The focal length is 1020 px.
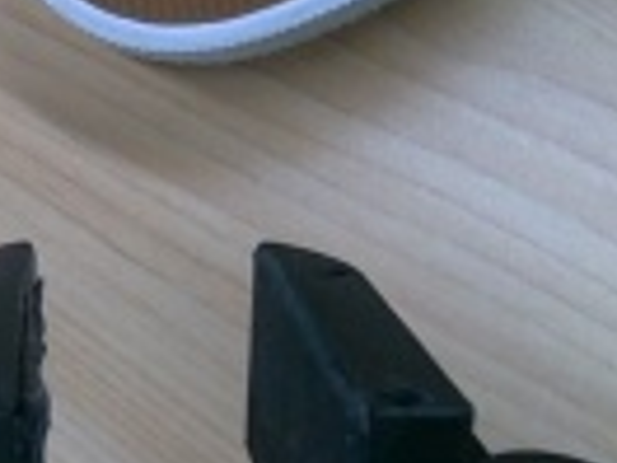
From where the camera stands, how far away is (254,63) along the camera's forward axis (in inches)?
8.06

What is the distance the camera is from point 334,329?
0.089 metres

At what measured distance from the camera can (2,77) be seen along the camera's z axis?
0.651 ft

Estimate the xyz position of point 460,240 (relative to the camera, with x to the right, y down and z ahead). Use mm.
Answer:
(27, 2, 201)

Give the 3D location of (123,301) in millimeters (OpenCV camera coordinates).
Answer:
(-35, 13, 191)

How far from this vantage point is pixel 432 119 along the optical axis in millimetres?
206

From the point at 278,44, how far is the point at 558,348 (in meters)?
0.075

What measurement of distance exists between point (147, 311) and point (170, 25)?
0.177 feet

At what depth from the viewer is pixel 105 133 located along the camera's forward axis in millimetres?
198

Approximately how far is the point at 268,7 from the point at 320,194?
43 millimetres

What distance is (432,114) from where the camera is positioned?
206 millimetres

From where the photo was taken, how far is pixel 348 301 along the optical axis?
0.095 metres

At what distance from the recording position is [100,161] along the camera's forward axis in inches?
7.74

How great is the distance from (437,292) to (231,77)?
5.7 centimetres

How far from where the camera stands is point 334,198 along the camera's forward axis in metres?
0.200

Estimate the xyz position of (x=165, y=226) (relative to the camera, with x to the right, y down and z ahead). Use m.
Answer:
(-0.028, -0.001, 0.195)
